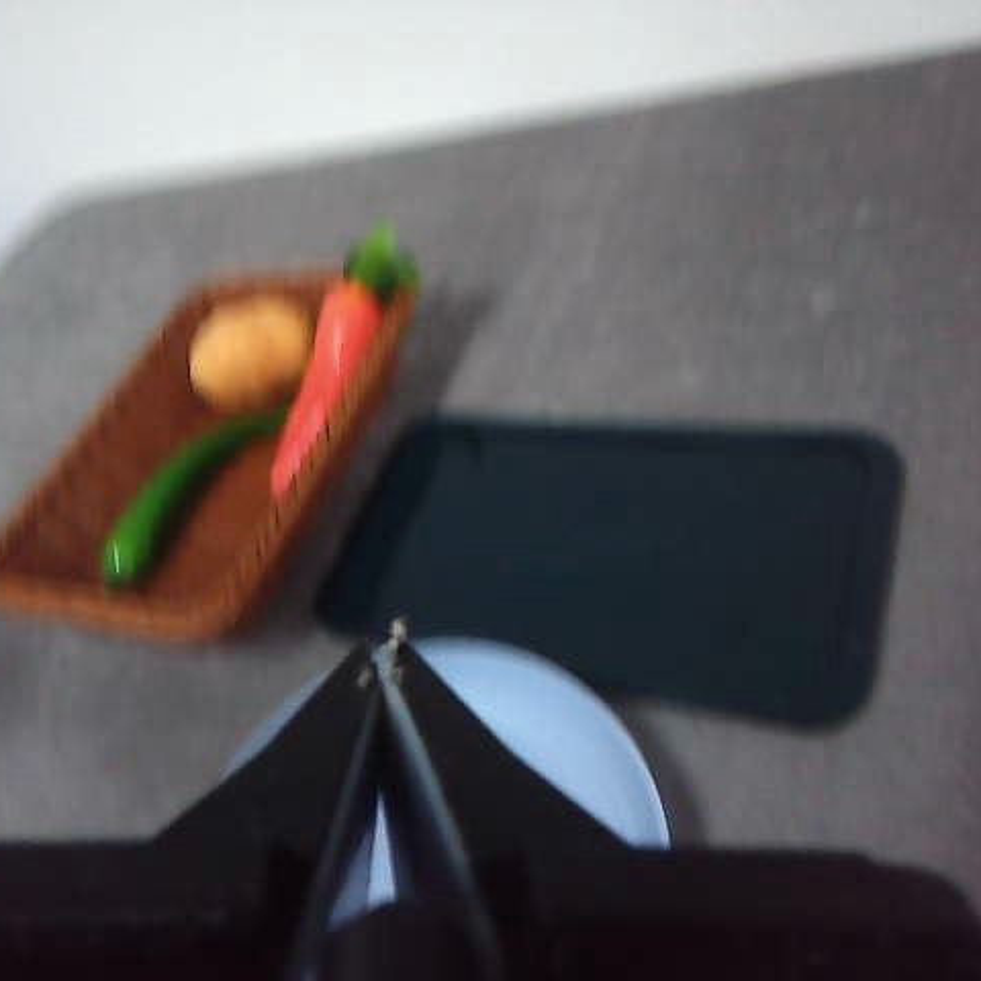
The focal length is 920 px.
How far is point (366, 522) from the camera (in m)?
0.53
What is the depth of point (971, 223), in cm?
51.4
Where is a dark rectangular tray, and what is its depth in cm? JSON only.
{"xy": [620, 554], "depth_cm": 44.9}
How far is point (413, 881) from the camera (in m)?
0.10
